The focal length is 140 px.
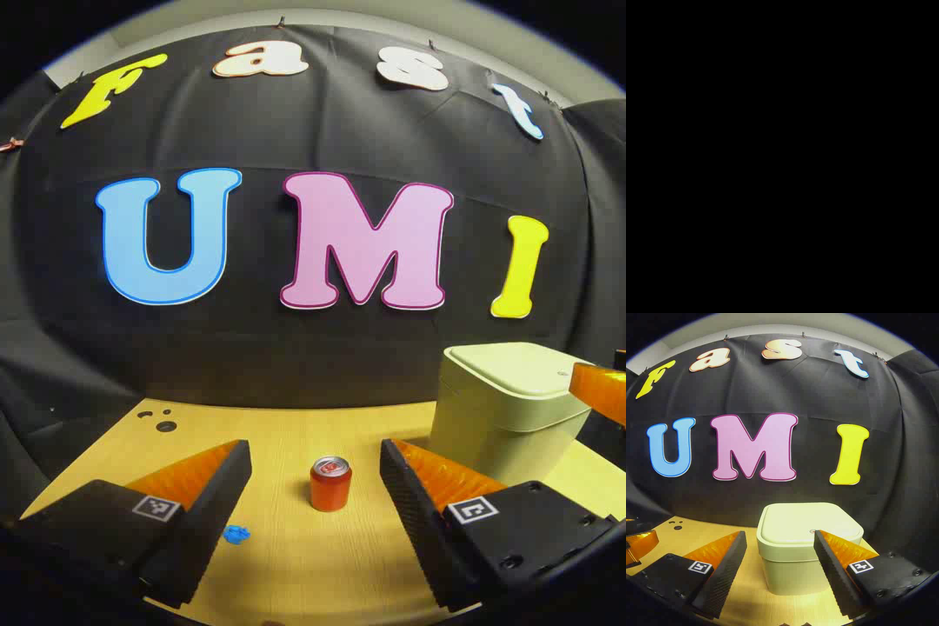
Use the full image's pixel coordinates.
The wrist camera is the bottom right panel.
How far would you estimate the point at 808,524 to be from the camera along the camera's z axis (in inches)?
9.81

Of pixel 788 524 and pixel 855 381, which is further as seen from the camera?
pixel 855 381

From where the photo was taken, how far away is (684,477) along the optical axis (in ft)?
1.81

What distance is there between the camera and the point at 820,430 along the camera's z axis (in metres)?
0.52

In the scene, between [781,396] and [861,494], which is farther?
[861,494]

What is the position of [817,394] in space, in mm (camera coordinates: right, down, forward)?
(147, -355, 486)

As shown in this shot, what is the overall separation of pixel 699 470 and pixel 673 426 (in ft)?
0.89

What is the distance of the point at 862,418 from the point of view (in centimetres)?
51.0

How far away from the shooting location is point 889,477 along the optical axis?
0.58m

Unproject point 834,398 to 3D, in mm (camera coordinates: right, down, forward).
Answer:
(220, -340, 491)

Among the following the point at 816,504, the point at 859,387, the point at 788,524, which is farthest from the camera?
the point at 859,387

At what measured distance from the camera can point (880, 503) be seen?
0.63m

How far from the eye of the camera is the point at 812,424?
1.684 feet

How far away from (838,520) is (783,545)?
143mm

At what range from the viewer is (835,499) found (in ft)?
2.02

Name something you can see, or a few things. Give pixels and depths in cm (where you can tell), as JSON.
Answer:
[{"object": "bin", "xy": [801, 557], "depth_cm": 17.8}, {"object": "desktop", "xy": [745, 596]}]

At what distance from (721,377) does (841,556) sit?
2.359ft

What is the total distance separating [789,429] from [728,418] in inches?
9.83
